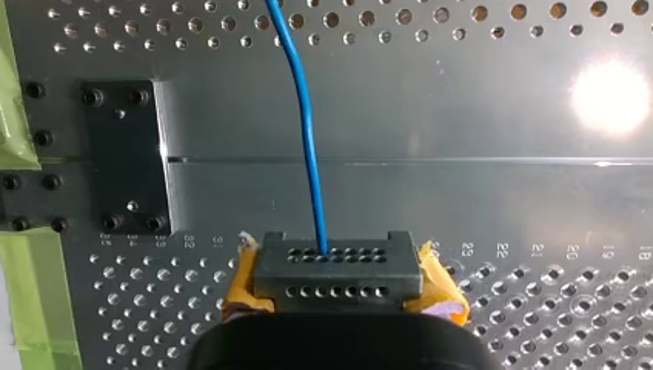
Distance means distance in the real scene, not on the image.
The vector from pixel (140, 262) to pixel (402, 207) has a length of 18.2 centimeters.
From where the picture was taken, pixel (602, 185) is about 26.3 centimeters away.
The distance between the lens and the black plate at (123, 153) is 29.6 centimeters.
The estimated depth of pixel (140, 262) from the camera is 31.9 centimeters.
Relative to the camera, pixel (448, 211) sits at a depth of 28.0 centimeters.
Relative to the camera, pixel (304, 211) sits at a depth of 29.3 centimeters.
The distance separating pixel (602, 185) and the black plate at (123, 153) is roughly 28.8 centimeters.
